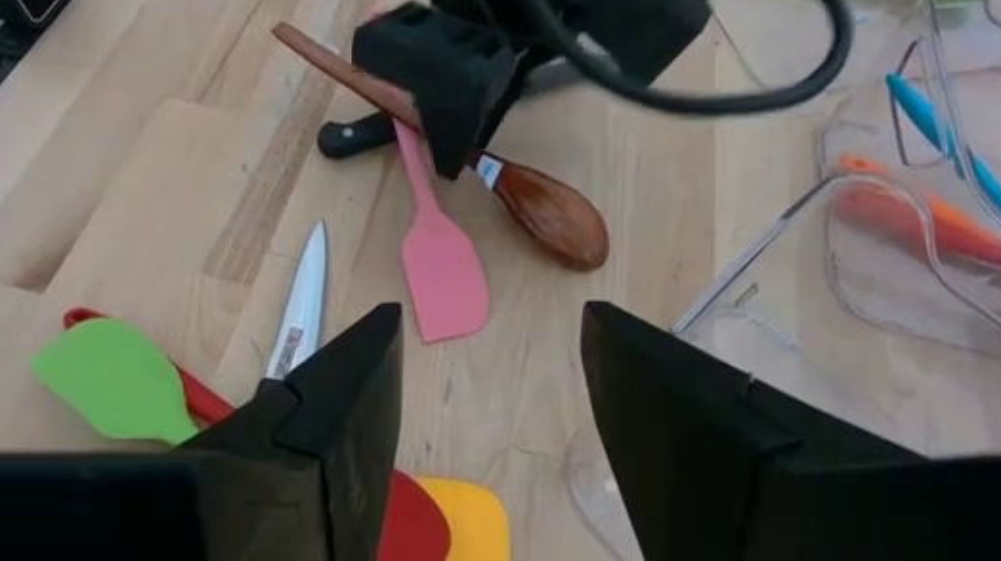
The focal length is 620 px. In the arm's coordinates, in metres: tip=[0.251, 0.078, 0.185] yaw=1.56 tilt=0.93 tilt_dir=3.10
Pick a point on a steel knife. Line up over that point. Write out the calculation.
Steel knife: pixel (300, 323)
Going straight down, the gripper lands at: (433, 496)
Error right in the image ~ -0.065 m
Error up in the image ~ 0.076 m
Image right, in the arm's axes = (cos(yaw), sin(yaw)) = (cos(1.56), sin(1.56)) = (0.011, 1.000)
Image up, in the arm's axes = (-sin(yaw), cos(yaw)) = (-1.000, 0.011)
Move = error right * image right + error up * image up = -0.065 * (0.011, 1.000) + 0.076 * (-1.000, 0.011) = (-0.077, -0.064) m
Target = tip + move = (0.251, 0.078) + (-0.077, -0.064) = (0.174, 0.014) m
Length of the move = sqrt((-0.077)**2 + (-0.064)**2) = 0.100 m
Lined up before the move (within 0.02 m)? 0.100 >= 0.02, so no
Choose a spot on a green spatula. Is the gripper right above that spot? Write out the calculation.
Green spatula: pixel (113, 374)
Going straight down, the gripper lands at: (433, 496)
Error right in the image ~ -0.136 m
Error up in the image ~ 0.041 m
Image right, in the arm's axes = (cos(yaw), sin(yaw)) = (cos(1.56), sin(1.56)) = (0.011, 1.000)
Image up, in the arm's axes = (-sin(yaw), cos(yaw)) = (-1.000, 0.011)
Move = error right * image right + error up * image up = -0.136 * (0.011, 1.000) + 0.041 * (-1.000, 0.011) = (-0.042, -0.136) m
Target = tip + move = (0.251, 0.078) + (-0.042, -0.136) = (0.209, -0.058) m
Length of the move = sqrt((-0.042)**2 + (-0.136)**2) = 0.142 m
Lined up (within 0.02 m)? 0.142 >= 0.02, so no
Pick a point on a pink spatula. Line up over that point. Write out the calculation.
Pink spatula: pixel (438, 273)
Going straight down, the gripper lands at: (433, 496)
Error right in the image ~ 0.002 m
Error up in the image ~ 0.106 m
Image right, in the arm's axes = (cos(yaw), sin(yaw)) = (cos(1.56), sin(1.56)) = (0.011, 1.000)
Image up, in the arm's axes = (-sin(yaw), cos(yaw)) = (-1.000, 0.011)
Move = error right * image right + error up * image up = 0.002 * (0.011, 1.000) + 0.106 * (-1.000, 0.011) = (-0.106, 0.003) m
Target = tip + move = (0.251, 0.078) + (-0.106, 0.003) = (0.145, 0.081) m
Length of the move = sqrt((-0.106)**2 + 0.003**2) = 0.106 m
Lined up before the move (within 0.02 m)? 0.106 >= 0.02, so no
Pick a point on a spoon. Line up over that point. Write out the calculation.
Spoon: pixel (543, 216)
Going straight down, the gripper lands at: (433, 496)
Error right in the image ~ 0.057 m
Error up in the image ~ 0.135 m
Image right, in the arm's axes = (cos(yaw), sin(yaw)) = (cos(1.56), sin(1.56)) = (0.011, 1.000)
Image up, in the arm's axes = (-sin(yaw), cos(yaw)) = (-1.000, 0.011)
Move = error right * image right + error up * image up = 0.057 * (0.011, 1.000) + 0.135 * (-1.000, 0.011) = (-0.134, 0.058) m
Target = tip + move = (0.251, 0.078) + (-0.134, 0.058) = (0.117, 0.136) m
Length of the move = sqrt((-0.134)**2 + 0.058**2) = 0.146 m
Lined up before the move (within 0.02 m)? 0.146 >= 0.02, so no
